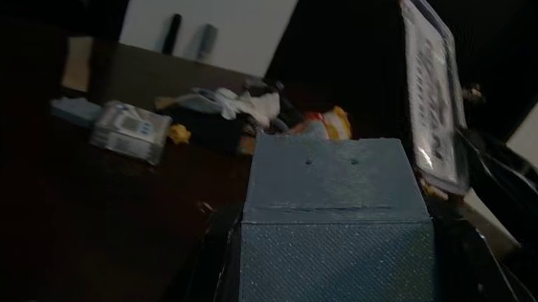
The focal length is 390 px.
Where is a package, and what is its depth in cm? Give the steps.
Location: (127, 129)
Opposite edges: (97, 120), (165, 142)
Span in the image = √((165 - 97)² + (142 - 120)²) = 71 px
Real span ≈ 6.8 cm
Distance = focal length × real span / span in the image = 390 × 6.8 / 71 = 37.4 cm
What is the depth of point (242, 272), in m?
0.09
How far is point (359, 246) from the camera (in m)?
0.09
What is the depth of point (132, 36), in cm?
87.6
